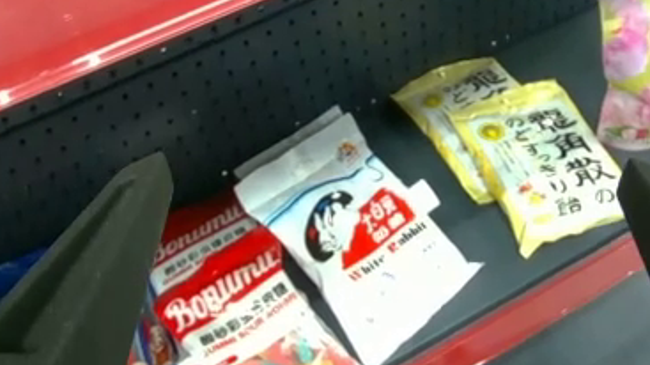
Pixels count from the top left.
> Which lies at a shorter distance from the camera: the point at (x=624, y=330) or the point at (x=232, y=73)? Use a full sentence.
Of the point at (x=232, y=73) and the point at (x=624, y=330), the one nearer the lens is the point at (x=232, y=73).
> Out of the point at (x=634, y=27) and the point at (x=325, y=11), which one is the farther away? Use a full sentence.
Seen from the camera, of the point at (x=634, y=27) and the point at (x=325, y=11) the further one is the point at (x=325, y=11).
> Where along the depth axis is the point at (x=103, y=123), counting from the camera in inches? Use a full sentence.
The depth at the point at (x=103, y=123) is 22.5 in.
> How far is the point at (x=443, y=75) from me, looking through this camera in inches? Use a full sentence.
The z-distance from the camera to the point at (x=443, y=75) is 27.0 in.
